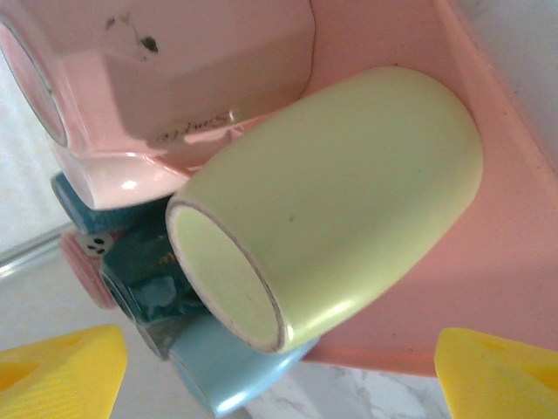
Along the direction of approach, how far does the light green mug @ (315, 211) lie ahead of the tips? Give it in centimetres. 1.0 cm.
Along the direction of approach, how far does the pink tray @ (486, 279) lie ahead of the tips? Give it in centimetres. 6.2 cm.
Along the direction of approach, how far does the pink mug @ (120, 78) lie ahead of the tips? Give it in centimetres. 4.9 cm.
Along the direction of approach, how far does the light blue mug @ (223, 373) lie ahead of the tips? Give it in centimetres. 9.3 cm.
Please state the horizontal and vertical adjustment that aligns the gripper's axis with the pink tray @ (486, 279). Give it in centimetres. Right: 9.5 cm / down: 2.2 cm.
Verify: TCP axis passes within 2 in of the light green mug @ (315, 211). Yep.
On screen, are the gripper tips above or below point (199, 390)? Above.
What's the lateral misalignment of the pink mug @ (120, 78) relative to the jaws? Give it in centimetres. Left: 5.3 cm.
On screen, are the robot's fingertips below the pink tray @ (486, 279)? Yep.
